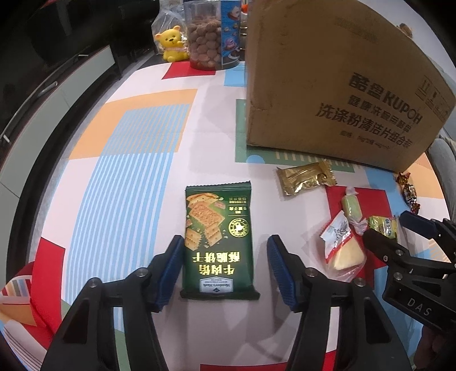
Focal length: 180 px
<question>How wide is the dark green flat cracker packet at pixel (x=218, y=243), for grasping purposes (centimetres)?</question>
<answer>4.4 centimetres.</answer>
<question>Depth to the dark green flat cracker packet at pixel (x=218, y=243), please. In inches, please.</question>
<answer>4.4 inches.</answer>
